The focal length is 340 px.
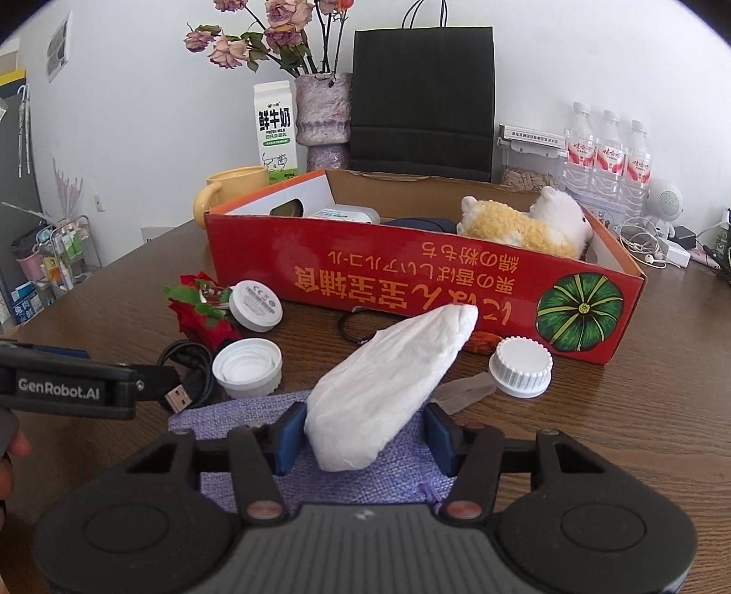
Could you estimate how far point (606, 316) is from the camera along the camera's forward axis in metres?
0.18

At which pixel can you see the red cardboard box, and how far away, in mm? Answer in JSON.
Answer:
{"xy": [411, 283], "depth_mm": 217}

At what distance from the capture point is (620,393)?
17.7 centimetres

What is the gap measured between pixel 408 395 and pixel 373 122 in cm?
57.1

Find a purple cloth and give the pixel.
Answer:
(347,480)

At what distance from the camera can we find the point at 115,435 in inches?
6.11

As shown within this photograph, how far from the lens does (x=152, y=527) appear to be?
4.3cm

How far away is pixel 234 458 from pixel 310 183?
381 mm

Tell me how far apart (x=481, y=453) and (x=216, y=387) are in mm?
156

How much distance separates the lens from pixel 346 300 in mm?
243

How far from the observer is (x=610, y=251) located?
210 mm

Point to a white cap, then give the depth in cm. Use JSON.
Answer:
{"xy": [521, 373], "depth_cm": 17.6}

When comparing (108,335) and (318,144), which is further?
(318,144)

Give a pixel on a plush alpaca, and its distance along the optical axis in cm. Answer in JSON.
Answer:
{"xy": [526, 224], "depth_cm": 22.5}

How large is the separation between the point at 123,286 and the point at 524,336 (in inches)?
15.96

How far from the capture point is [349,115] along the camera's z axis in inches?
21.49

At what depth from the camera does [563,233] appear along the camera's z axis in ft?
0.75

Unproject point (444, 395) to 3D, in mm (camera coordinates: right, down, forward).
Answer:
(43, 36, 180)

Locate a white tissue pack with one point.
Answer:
(389, 379)

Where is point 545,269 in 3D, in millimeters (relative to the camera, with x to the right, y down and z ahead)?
(105, -35, 178)

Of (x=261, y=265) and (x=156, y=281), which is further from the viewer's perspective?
(x=156, y=281)

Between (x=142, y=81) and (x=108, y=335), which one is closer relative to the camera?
(x=108, y=335)
